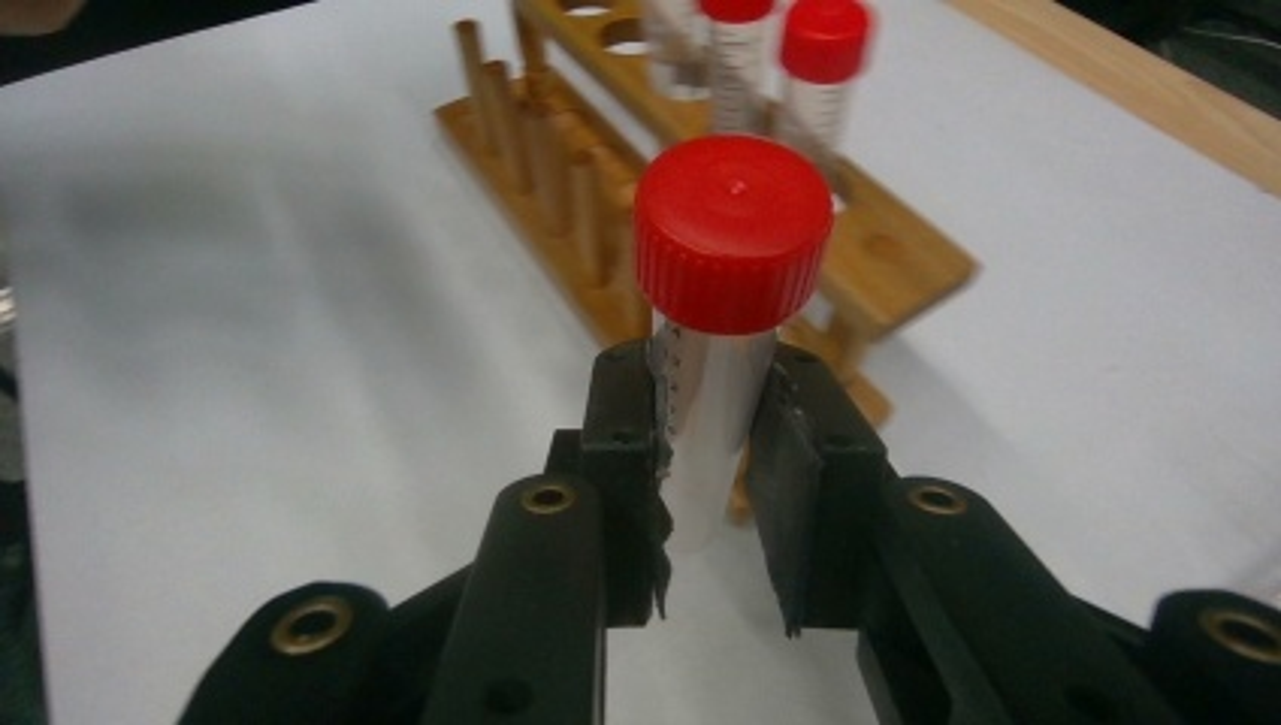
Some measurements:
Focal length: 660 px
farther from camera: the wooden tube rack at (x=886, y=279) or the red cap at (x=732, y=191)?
The wooden tube rack.

